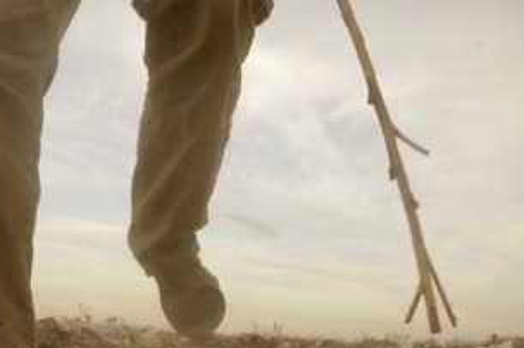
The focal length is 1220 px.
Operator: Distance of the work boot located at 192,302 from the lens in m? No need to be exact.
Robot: 2.9
